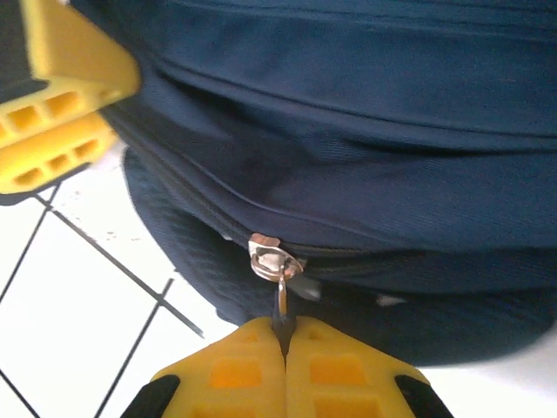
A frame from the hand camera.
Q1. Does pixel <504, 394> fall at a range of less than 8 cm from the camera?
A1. no

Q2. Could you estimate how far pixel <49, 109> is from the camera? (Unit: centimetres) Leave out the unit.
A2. 10.8

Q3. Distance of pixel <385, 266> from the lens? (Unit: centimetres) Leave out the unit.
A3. 10.9

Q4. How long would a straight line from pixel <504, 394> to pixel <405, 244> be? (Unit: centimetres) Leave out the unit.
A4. 7.1

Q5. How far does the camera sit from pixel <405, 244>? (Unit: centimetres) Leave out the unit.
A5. 10.1

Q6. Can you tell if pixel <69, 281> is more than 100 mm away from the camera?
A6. yes

